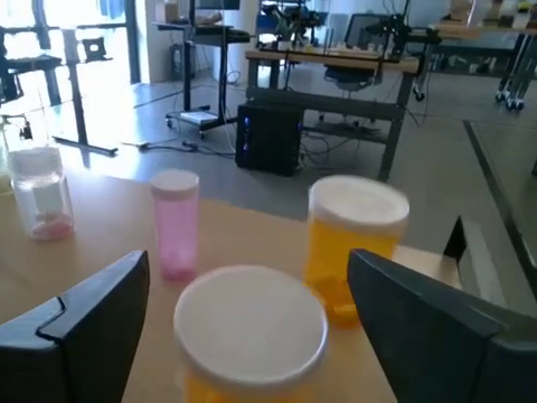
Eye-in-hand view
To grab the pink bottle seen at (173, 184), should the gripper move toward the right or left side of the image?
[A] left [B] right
A
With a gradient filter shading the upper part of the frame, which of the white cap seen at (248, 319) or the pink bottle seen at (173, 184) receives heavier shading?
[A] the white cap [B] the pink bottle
B
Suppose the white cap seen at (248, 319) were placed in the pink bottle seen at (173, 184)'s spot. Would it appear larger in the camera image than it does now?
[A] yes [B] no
B
